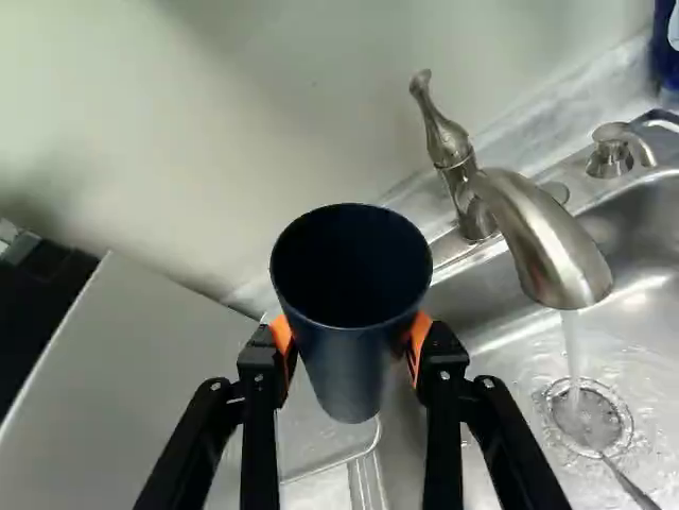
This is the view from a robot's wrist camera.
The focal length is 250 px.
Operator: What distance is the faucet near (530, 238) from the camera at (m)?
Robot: Close to 0.171 m.
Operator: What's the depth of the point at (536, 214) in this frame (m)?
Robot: 0.171 m or so.
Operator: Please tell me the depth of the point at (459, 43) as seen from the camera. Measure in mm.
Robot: The depth is 322 mm.
